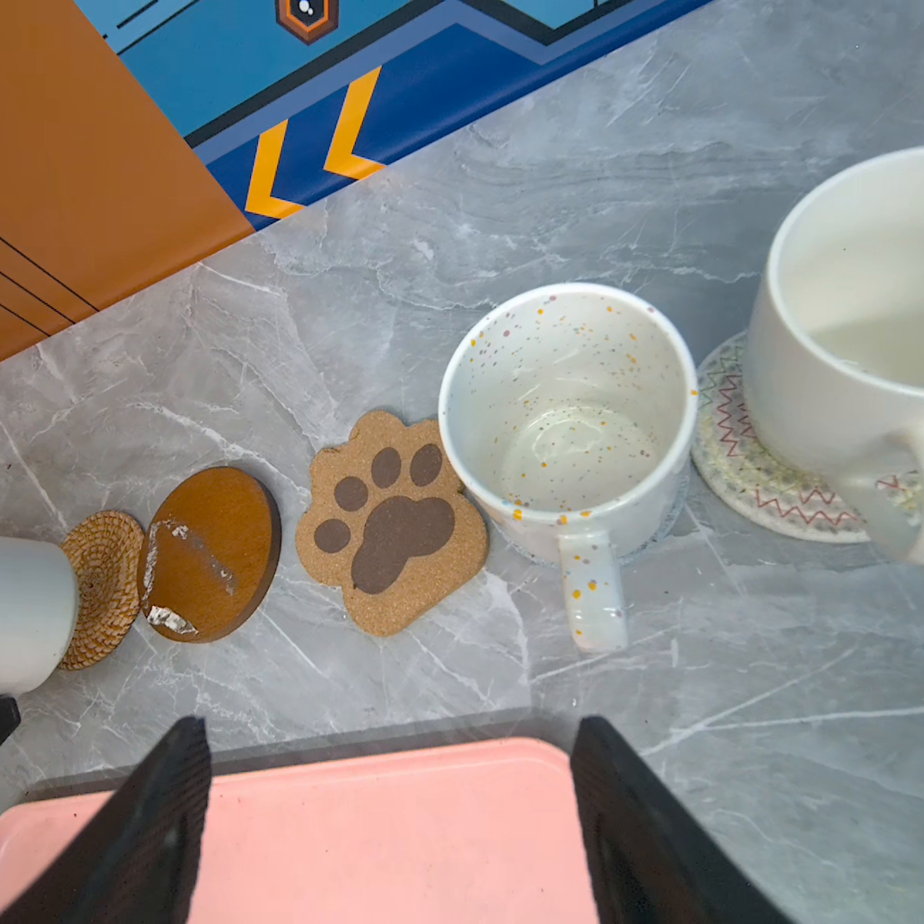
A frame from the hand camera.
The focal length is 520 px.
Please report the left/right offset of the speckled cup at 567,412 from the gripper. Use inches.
right 3.6 in
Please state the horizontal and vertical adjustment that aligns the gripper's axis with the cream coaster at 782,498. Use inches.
right 6.9 in; down 1.4 in
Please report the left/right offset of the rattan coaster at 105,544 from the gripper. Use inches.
left 8.4 in
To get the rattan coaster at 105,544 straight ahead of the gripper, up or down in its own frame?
down
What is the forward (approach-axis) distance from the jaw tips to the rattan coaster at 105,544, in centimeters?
~25.7 cm
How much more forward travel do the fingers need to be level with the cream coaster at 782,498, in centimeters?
~13.4 cm
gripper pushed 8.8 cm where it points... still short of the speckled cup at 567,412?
yes
